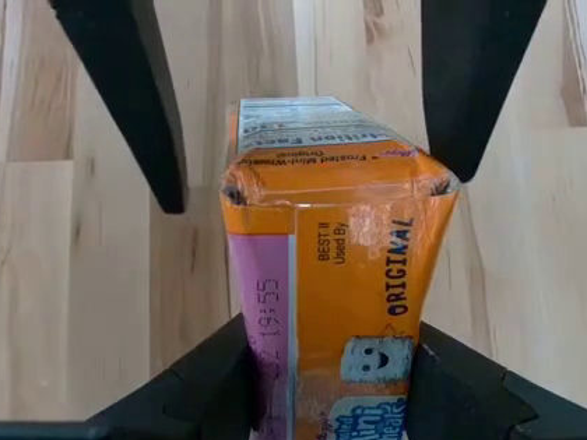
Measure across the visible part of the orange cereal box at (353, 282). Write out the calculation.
Physical span ≈ 3.4 cm
Opposite edges: (240, 286), (429, 280)
Span in pixels = √((429 - 240)² + (286 - 280)²) = 189 px
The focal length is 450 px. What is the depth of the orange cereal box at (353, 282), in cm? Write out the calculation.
Depth = focal length · physical span / span in pixels = 450 · 3.4 / 189 = 8.1 cm
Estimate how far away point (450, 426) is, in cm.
7.4
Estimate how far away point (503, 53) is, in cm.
7.6
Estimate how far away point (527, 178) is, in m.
0.27
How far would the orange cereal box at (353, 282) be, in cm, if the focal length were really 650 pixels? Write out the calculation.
Depth = focal length · physical span / span in pixels = 650 · 3.4 / 189 = 11.7 cm
